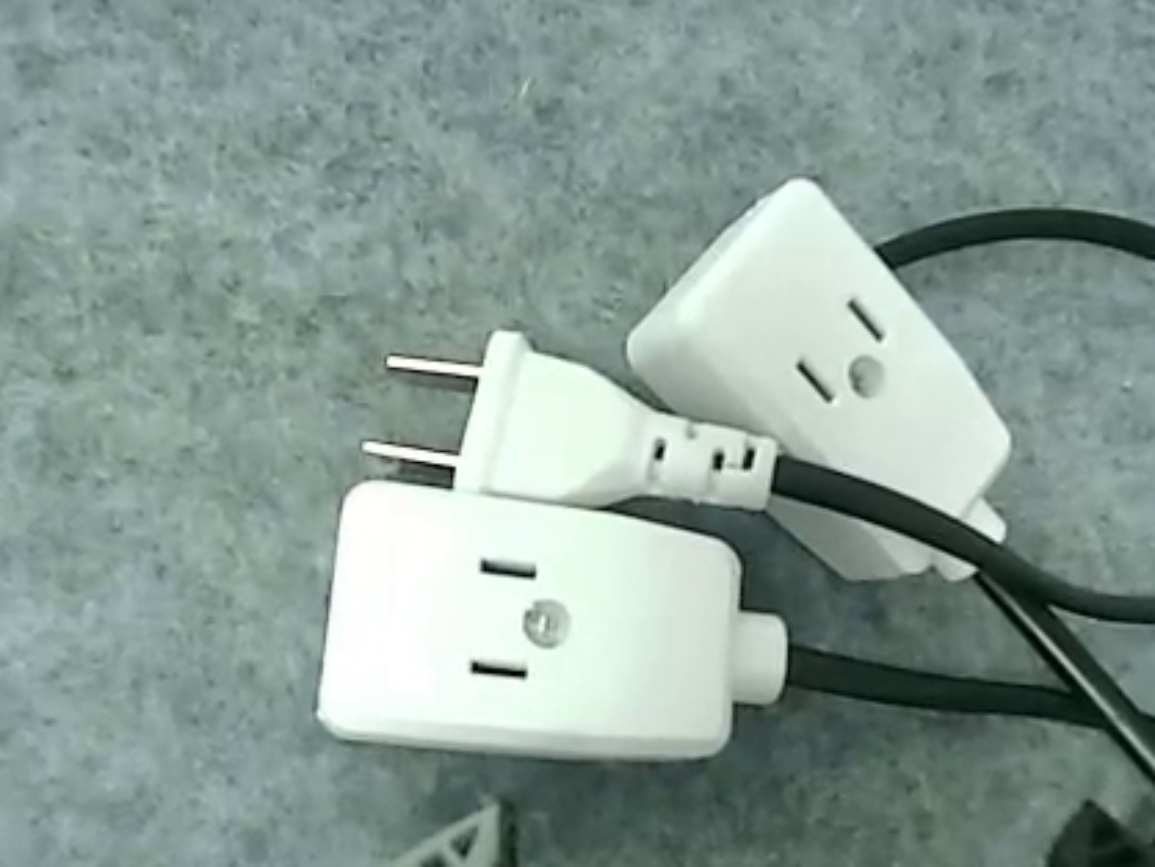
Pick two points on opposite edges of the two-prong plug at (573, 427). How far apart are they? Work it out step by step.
Actual size ~ 1.8 cm
Endpoints: (562, 503), (583, 367)
Apparent size = sqrt((583 - 562)**2 + (503 - 367)**2) = 138 px
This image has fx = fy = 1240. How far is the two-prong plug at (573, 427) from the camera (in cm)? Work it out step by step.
Depth = focal length * actual size / apparent size = 1240 * 1.8 / 138 = 16.2 cm
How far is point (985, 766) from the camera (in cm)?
18.0
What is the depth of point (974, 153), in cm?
20.7
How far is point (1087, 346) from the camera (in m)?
0.203
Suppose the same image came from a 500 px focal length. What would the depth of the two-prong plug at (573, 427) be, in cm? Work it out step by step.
Depth = focal length * actual size / apparent size = 500 * 1.8 / 138 = 6.5 cm
